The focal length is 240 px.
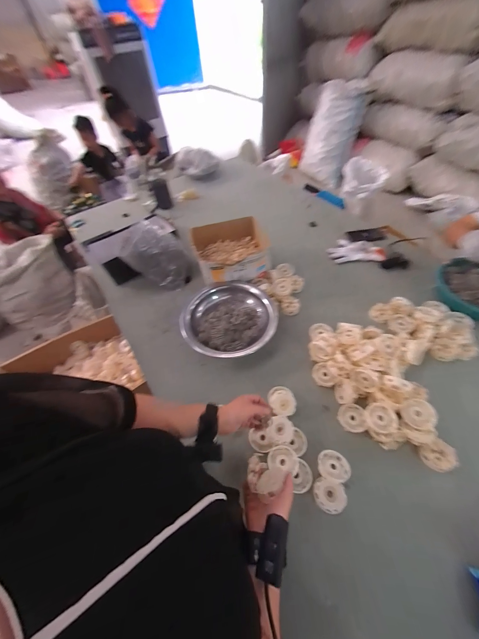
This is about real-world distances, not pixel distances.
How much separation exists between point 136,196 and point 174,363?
1169 millimetres

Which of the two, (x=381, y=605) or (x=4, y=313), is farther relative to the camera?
(x=4, y=313)

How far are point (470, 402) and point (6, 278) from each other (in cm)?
231.7

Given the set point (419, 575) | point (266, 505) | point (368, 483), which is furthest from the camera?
point (368, 483)

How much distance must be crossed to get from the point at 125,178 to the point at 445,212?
275.0 centimetres

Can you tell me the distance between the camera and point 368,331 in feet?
2.42

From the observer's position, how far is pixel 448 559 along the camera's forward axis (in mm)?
482

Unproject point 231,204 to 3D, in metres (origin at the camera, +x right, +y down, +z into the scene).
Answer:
(-0.044, -0.655, 1.346)

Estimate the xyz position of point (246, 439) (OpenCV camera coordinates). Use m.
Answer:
(0.018, 0.315, 0.619)

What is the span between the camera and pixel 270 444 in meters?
0.60

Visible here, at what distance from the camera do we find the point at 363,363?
634 mm

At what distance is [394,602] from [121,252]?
1147 mm

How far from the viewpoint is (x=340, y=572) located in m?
0.51

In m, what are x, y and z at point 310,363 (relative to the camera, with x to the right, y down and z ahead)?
(0.220, 0.134, 0.730)

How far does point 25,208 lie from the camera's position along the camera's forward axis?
1.69m

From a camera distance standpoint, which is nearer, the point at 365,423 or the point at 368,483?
the point at 365,423

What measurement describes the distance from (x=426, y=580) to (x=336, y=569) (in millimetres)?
168

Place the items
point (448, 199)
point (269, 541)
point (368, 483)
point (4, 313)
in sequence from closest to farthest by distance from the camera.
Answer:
point (269, 541) → point (368, 483) → point (4, 313) → point (448, 199)

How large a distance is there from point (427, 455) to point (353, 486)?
8.71 inches

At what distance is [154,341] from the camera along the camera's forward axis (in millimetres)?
828

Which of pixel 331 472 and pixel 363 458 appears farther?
pixel 363 458

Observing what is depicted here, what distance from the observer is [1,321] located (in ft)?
4.94

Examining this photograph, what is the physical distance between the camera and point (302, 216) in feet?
4.01
